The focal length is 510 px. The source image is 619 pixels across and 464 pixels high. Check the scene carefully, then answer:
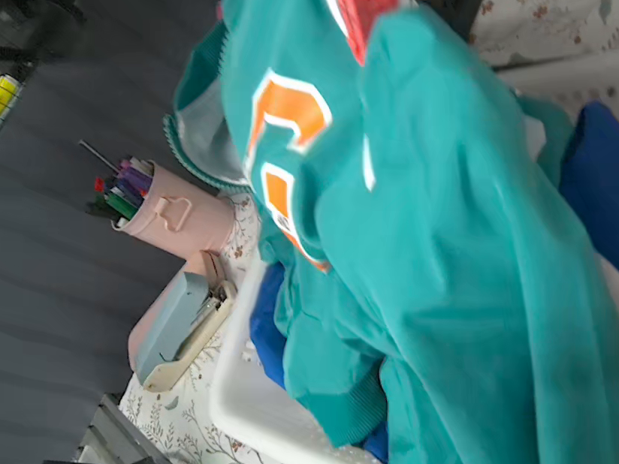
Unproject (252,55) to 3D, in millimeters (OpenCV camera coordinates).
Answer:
(-22, -74, 249)

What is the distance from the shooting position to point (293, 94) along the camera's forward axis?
230mm

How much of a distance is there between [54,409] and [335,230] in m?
0.70

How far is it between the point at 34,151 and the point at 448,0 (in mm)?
531

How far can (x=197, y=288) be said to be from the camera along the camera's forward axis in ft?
2.06

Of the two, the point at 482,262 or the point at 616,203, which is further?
the point at 616,203

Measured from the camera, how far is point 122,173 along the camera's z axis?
67.4 centimetres

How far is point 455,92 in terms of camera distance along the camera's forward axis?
138mm

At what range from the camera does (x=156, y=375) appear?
66.0 cm

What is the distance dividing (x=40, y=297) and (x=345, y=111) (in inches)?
25.98

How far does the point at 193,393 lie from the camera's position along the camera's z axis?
2.111ft

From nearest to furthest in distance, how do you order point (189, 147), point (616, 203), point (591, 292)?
point (591, 292)
point (616, 203)
point (189, 147)

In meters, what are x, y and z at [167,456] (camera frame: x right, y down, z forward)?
(-0.155, 0.244, 0.627)

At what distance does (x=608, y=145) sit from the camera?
0.23 metres

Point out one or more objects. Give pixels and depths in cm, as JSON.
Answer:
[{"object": "blue jacket", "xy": [616, 202], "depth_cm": 21.5}, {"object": "red clothespin", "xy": [361, 0], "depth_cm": 18.6}]

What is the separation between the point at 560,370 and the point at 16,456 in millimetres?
802

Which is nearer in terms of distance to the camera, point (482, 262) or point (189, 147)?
point (482, 262)

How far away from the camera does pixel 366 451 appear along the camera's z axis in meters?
0.31
